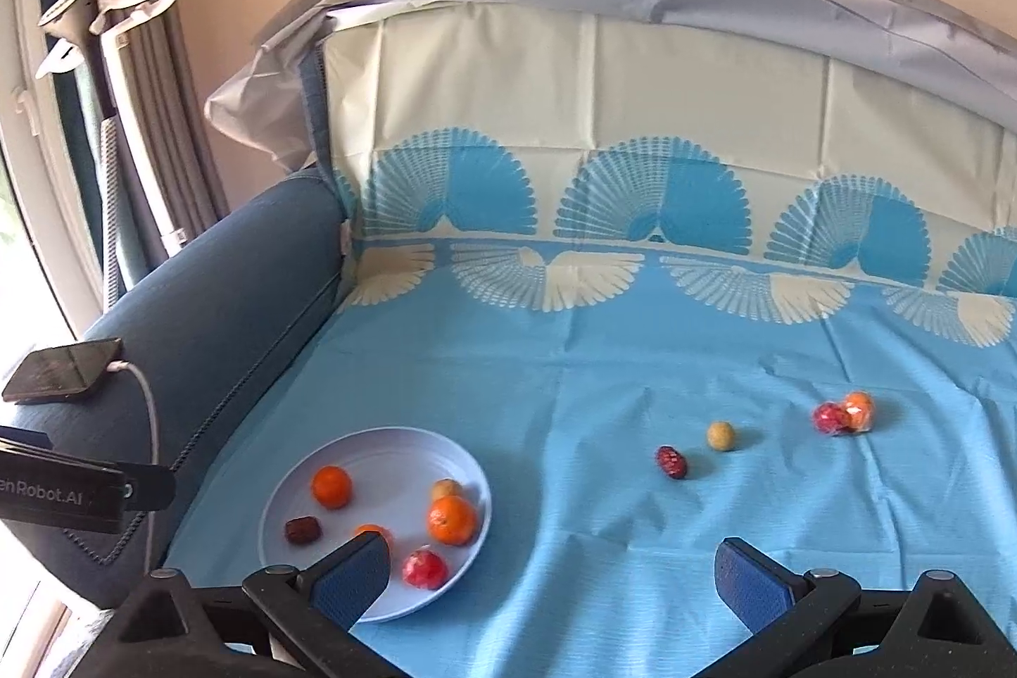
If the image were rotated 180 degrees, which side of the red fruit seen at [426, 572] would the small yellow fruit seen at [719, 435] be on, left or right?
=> Left.
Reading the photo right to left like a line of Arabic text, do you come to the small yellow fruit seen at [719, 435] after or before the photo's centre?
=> Before.
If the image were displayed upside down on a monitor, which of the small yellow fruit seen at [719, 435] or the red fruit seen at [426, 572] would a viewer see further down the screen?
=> The small yellow fruit.
